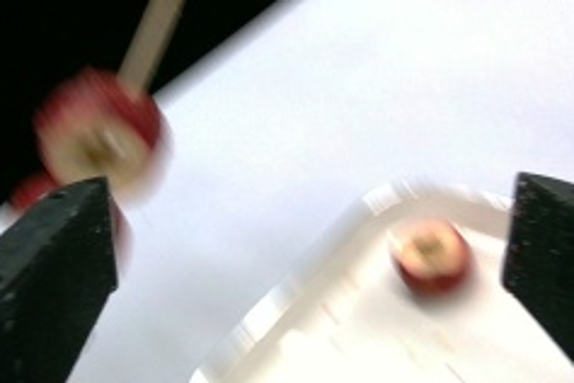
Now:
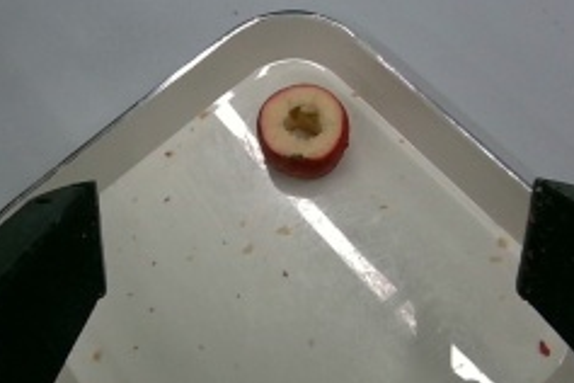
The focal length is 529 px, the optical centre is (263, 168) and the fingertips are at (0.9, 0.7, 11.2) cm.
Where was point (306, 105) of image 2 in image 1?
[427, 237]
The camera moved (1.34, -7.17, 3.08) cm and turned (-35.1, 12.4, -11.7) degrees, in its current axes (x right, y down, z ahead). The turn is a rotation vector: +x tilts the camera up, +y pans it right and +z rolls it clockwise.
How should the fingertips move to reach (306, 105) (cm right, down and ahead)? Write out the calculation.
Same point in image 1: (427, 237)
Lens distortion: small
With the camera's turn undone = (427, 237) rotated by (35.1, -12.4, 11.7) degrees = (332, -80)
Disparity in y = -80 - 105 = -185 px
Pixels from centre = -80 - 168 = -248 px
Depth = (focal length · move down - pixels from centre · move ahead) / disparity = (529 · (-7.17) - (-248) · 3.08) / (-185) = (-3792.93 - (-763.84)) / (-185) = -3029.09 / (-185) = 16.4 cm
Right of the camera = (x - centre x) · depth / focal length = (306 - 263) · 16.4 / 529 = 1.3 cm
Down from the camera = (y - centre y) · depth / focal length = (105 - 168) · 16.4 / 529 = -2.0 cm
Offset = (right, down, depth) - fingertips = (1.3, -2.0, 16.4) - (0.9, 0.7, 11.2) = (0.4, -2.7, 5.2) cm
Between the fingers? no
